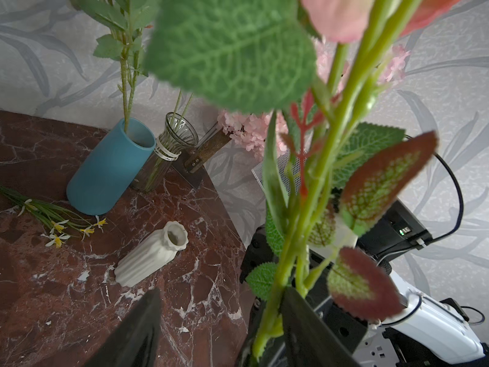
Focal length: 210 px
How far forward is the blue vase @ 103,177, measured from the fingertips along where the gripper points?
0.288 meters.

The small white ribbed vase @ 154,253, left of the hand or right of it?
Left.

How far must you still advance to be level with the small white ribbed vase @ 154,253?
0.204 meters.

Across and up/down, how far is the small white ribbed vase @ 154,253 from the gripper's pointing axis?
0.116 meters left; 0.175 meters down.

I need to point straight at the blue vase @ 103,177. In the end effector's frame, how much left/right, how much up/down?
0.222 meters left; 0.080 meters down.

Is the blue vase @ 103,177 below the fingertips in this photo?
No.

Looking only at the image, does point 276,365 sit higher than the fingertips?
No.

